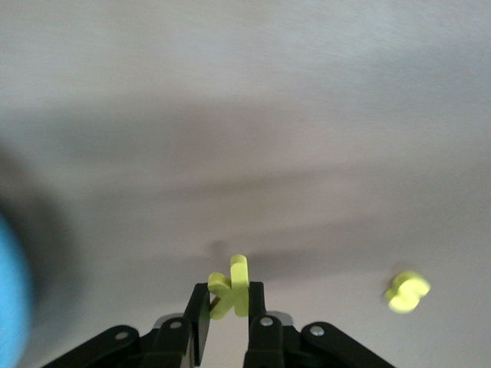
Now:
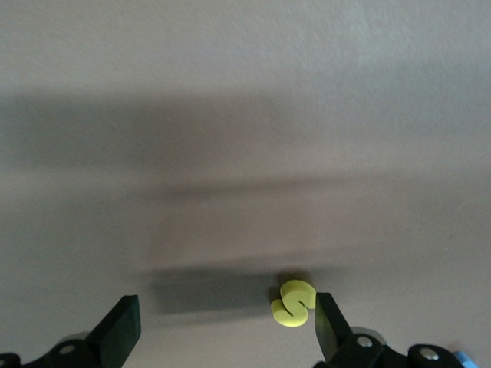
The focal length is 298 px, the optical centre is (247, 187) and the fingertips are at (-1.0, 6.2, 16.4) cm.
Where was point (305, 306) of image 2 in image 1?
[416, 293]
